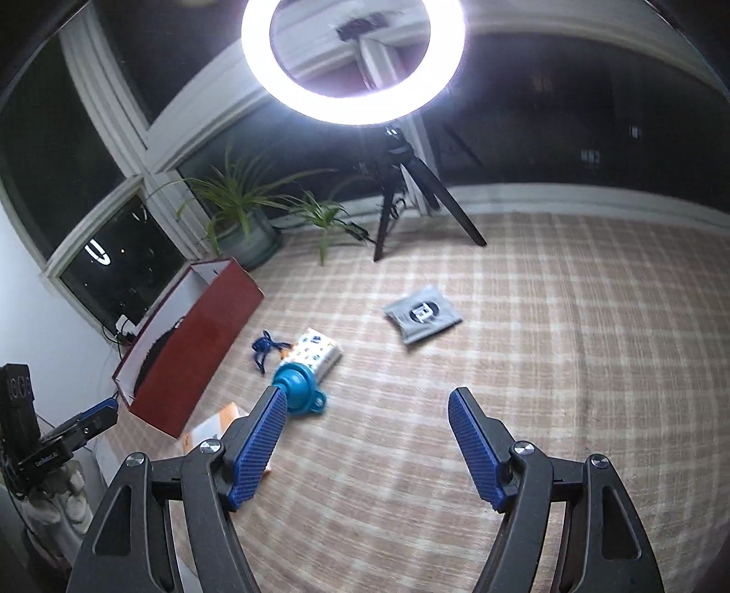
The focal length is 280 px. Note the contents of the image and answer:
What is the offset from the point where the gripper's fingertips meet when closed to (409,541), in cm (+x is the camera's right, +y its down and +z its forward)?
(3.7, 16.1, 5.9)

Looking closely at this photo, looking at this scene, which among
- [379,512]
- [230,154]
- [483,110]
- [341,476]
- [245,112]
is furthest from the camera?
[230,154]

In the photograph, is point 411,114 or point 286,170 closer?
point 411,114

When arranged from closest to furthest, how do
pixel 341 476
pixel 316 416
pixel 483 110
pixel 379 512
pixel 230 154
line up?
pixel 379 512
pixel 341 476
pixel 316 416
pixel 483 110
pixel 230 154

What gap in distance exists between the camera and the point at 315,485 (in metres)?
0.25

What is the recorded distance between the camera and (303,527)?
0.22m

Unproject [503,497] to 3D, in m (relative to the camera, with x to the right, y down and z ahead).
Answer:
(0.039, 0.051, 0.061)

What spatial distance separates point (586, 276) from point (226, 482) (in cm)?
41.1

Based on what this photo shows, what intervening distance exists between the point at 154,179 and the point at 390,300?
0.80 metres

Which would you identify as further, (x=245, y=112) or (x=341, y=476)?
(x=245, y=112)

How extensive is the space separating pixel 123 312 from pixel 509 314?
2.862 ft

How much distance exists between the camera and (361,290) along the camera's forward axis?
0.42 metres

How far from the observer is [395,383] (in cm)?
30.2

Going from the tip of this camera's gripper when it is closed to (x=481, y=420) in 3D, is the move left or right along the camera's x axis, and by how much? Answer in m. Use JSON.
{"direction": "right", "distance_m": 0.041}

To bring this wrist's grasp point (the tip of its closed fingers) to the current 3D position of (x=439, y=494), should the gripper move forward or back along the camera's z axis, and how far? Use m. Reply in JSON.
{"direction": "forward", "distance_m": 0.081}

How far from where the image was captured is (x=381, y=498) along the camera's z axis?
224 millimetres

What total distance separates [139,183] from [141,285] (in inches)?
12.66

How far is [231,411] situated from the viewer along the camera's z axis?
300 millimetres

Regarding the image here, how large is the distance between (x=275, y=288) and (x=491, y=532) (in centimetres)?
50.4

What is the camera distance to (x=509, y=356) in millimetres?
269

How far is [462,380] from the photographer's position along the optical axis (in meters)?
0.28

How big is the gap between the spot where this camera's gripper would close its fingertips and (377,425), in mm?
167

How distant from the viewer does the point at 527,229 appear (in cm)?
37.9

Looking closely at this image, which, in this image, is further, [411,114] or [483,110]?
[483,110]

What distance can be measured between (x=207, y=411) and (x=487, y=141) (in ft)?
2.12

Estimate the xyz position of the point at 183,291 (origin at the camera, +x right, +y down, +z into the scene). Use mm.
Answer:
(-397, -58, 523)

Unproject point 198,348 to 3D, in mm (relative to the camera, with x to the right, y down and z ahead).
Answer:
(-269, 49, 396)
